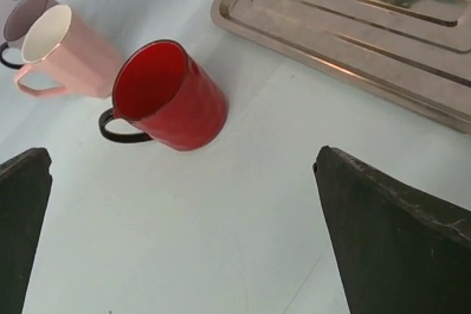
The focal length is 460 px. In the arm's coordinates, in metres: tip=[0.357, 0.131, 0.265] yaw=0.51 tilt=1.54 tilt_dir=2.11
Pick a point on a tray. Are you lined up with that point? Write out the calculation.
Tray: pixel (450, 36)
Going straight down, the gripper lands at: (373, 310)
Gap right in the image ≈ 0.111 m
Gap up in the image ≈ 0.198 m
Image right, in the arm's axes = (cos(yaw), sin(yaw)) = (cos(0.51), sin(0.51)) = (0.873, 0.488)
Image up, in the arm's axes = (-sin(yaw), cos(yaw)) = (-0.488, 0.873)
Move = gap right × image right + gap up × image up = 0.111 × (0.873, 0.488) + 0.198 × (-0.488, 0.873) = (0.000, 0.227) m
Goal = tip + move = (0.357, 0.131) + (0.000, 0.227) = (0.357, 0.358) m
Length of the move = √(0.000² + 0.227²) = 0.227 m
Lined up (within 0.02 m)? 0.227 ≥ 0.02, so no
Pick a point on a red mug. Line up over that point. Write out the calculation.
Red mug: pixel (155, 75)
Going straight down, the gripper lands at: (373, 310)
Gap right in the image ≈ -0.153 m
Gap up in the image ≈ 0.237 m
Image right, in the arm's axes = (cos(yaw), sin(yaw)) = (cos(0.51), sin(0.51)) = (0.873, 0.488)
Image up, in the arm's axes = (-sin(yaw), cos(yaw)) = (-0.488, 0.873)
Move = gap right × image right + gap up × image up = -0.153 × (0.873, 0.488) + 0.237 × (-0.488, 0.873) = (-0.249, 0.132) m
Goal = tip + move = (0.357, 0.131) + (-0.249, 0.132) = (0.108, 0.263) m
Length of the move = √((-0.249)² + 0.132²) = 0.282 m
Already lined up (within 0.02 m)? 0.282 ≥ 0.02, so no
